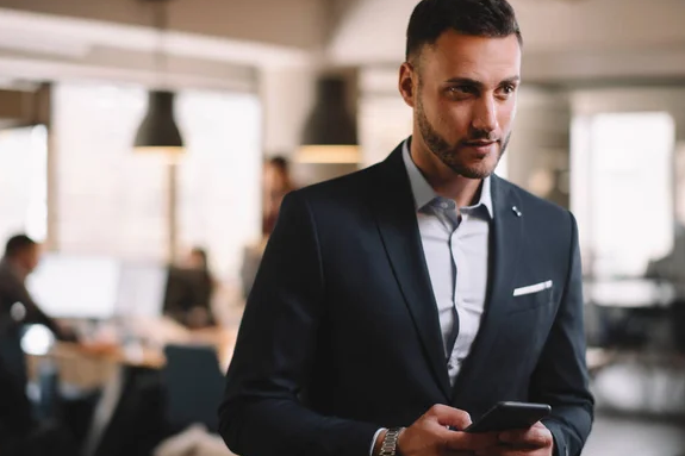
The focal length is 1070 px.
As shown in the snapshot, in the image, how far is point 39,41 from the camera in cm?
923

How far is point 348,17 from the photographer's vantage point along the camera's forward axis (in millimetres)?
8566

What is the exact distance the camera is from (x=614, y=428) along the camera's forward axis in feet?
26.5

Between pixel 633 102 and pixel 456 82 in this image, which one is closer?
pixel 456 82

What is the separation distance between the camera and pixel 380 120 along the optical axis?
362 inches

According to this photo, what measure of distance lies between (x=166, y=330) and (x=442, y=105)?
17.2ft

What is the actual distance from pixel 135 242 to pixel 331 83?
386 centimetres

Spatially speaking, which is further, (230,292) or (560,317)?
(230,292)

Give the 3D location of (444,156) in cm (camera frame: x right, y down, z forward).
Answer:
(15, -10, 153)

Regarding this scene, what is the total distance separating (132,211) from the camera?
11.4 metres

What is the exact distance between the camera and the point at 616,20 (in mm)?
7694

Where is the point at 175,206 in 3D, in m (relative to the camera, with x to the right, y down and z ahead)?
(-1.79, -0.23, 11.48)

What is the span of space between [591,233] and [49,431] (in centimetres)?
616

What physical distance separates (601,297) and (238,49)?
396 centimetres

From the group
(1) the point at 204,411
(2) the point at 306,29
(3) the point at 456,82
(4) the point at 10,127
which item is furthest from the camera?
(4) the point at 10,127

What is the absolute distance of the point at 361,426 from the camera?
1502 mm

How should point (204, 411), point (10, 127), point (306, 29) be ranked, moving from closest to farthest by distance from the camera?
point (204, 411) → point (306, 29) → point (10, 127)

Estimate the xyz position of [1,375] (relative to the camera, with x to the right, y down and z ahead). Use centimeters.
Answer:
(-181, 79, 571)

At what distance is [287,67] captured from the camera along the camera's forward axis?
32.4 feet

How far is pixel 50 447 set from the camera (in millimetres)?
5336

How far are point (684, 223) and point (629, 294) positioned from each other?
0.80 meters

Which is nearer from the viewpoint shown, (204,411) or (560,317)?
(560,317)

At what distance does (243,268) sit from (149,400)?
4.44 feet
